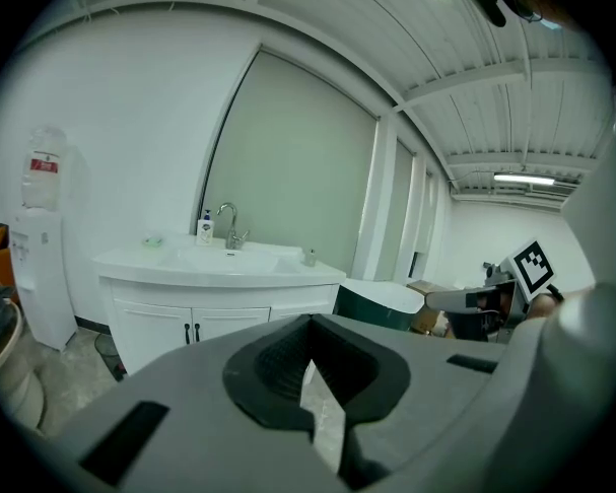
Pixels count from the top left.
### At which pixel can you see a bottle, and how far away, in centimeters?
[206, 225], 75 centimetres

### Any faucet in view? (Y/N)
Y.

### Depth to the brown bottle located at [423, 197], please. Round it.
I'd need a view that shows the brown bottle, and this one doesn't.

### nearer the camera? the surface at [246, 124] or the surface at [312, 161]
The surface at [246, 124].

